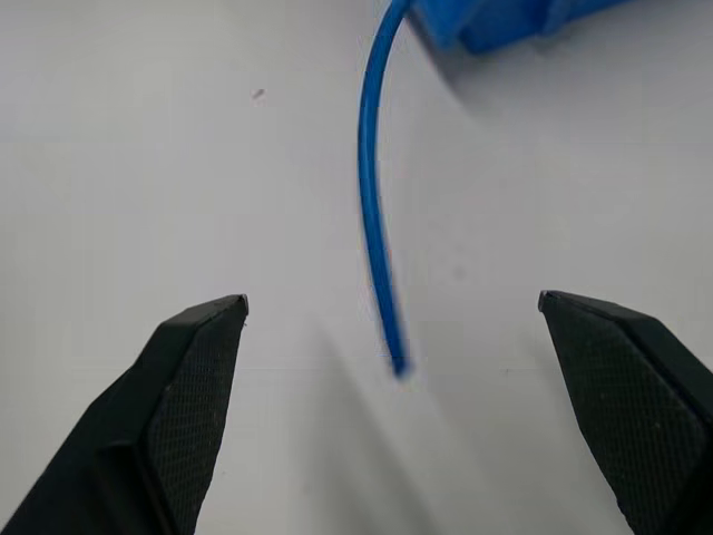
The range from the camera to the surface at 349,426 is 15.8 centimeters.
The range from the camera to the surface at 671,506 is 6.2 centimeters.
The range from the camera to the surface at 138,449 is 5.7 centimeters.
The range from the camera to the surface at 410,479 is 15.1 centimeters.
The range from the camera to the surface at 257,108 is 21.7 centimeters.
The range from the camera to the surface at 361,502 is 15.1 centimeters.
